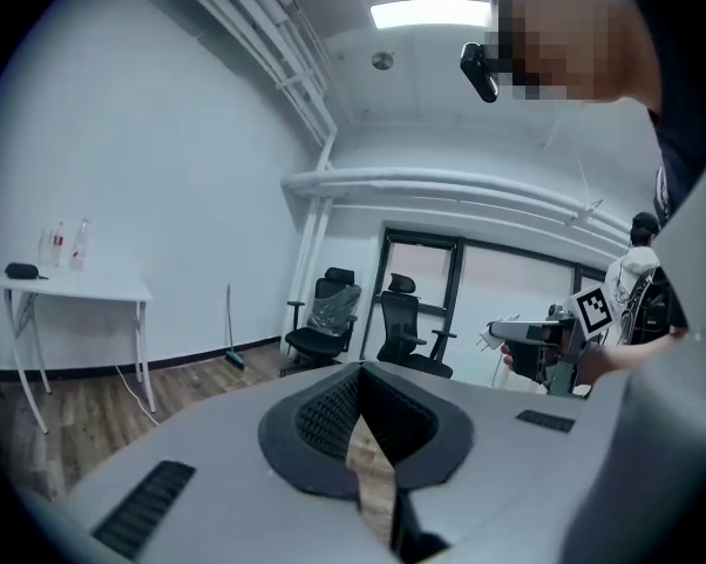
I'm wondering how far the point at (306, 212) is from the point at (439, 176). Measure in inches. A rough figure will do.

73in

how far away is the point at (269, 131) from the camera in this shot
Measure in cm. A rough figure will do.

149cm

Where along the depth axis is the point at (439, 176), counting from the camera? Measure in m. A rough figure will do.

1.27m

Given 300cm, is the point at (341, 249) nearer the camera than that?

Yes

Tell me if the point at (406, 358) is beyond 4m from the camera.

No

